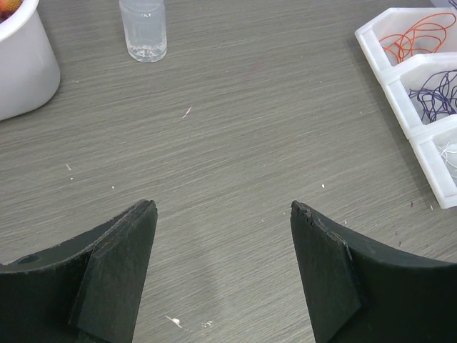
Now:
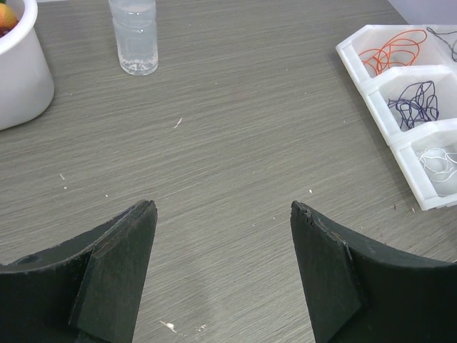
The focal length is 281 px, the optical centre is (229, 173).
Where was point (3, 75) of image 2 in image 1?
[6, 62]
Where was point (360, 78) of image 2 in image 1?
[380, 67]
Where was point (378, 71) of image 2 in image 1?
[400, 58]
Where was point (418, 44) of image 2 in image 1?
[446, 29]
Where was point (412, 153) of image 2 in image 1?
[433, 148]
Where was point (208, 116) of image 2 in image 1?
[218, 106]
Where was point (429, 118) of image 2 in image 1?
[453, 110]
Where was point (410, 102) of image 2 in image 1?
[433, 92]
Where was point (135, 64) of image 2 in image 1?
[143, 50]
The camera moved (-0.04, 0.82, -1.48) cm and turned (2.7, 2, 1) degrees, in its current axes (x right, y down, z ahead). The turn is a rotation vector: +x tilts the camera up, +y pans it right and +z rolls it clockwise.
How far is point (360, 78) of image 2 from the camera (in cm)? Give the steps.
Match in image 1: (380, 67)
Lens distortion: small
Corrected for the turn = (380, 67) rotated by (-2.7, -2, -1) degrees = (364, 81)
Parallax in x = 364 - 360 = 4 px, too small to triangulate
Depth ≈ 53.2 cm
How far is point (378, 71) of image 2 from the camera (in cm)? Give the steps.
Match in image 1: (400, 58)
Lens distortion: small
Corrected for the turn = (400, 58) rotated by (-2.7, -2, -1) degrees = (382, 73)
Parallax in x = 382 - 378 = 4 px, too small to triangulate
Depth ≈ 60.2 cm
